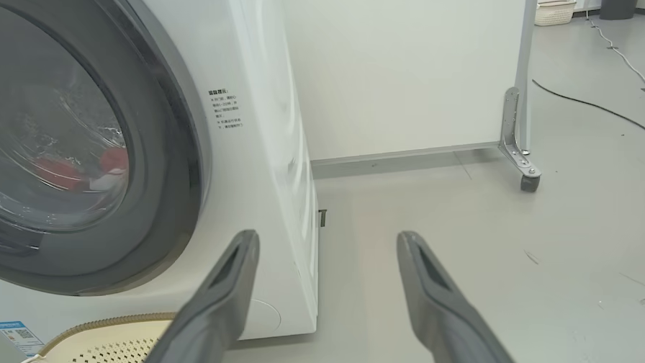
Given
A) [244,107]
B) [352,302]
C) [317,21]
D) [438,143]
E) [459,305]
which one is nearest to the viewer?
[459,305]

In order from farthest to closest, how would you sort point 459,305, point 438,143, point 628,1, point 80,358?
point 628,1 → point 438,143 → point 80,358 → point 459,305

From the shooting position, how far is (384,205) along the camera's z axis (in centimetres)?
93.2

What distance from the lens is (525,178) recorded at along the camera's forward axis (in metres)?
0.893

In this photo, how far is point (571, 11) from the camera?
257.9 centimetres

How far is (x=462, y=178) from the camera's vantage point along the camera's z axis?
1000 mm

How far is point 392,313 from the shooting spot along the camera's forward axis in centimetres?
63.6

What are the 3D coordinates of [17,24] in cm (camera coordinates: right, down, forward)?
(-31.9, -16.5, 36.2)

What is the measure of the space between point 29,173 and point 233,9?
0.416 m

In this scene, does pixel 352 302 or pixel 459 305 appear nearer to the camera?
pixel 459 305

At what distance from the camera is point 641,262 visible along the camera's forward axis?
26.02 inches

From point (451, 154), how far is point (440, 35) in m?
0.386

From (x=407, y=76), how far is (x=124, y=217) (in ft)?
2.435

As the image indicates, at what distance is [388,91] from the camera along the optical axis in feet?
3.095

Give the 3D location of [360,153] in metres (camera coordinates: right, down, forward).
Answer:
(0.109, -0.082, 1.044)

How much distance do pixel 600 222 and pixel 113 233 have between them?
93.6cm

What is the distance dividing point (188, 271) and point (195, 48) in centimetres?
30.7

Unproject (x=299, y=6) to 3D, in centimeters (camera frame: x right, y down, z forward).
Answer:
(-5.2, -40.0, 83.8)

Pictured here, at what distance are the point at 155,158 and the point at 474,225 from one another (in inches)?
27.98

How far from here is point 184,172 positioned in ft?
1.226

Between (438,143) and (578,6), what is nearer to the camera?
(438,143)

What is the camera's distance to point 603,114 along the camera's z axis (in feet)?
4.031

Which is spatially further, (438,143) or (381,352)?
(438,143)
